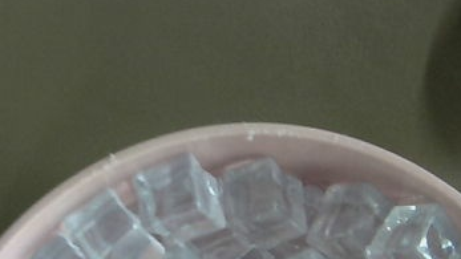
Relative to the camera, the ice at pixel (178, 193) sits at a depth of twenty centimetres.
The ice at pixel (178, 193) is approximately three centimetres in width.
